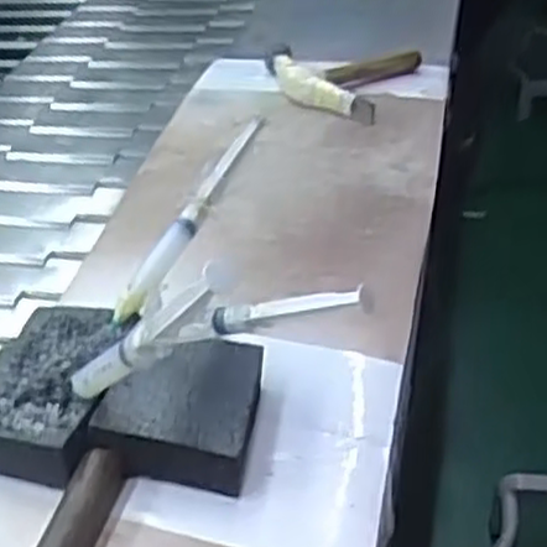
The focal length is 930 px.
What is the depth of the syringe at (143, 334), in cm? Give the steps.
Opposite edges: (77, 397), (229, 273)
Physical size ~ 9.8 cm
Apparent size = sqrt((229 - 77)**2 + (397 - 273)**2) = 196 px
Distance = focal length * physical size / apparent size = 930 * 9.8 / 196 = 46.5 cm
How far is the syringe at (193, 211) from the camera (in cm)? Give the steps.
Opposite edges: (251, 120), (128, 318)
Physical size ~ 15.0 cm
Apparent size = sqrt((251 - 128)**2 + (318 - 120)**2) = 233 px
Distance = focal length * physical size / apparent size = 930 * 15.0 / 233 = 59.9 cm
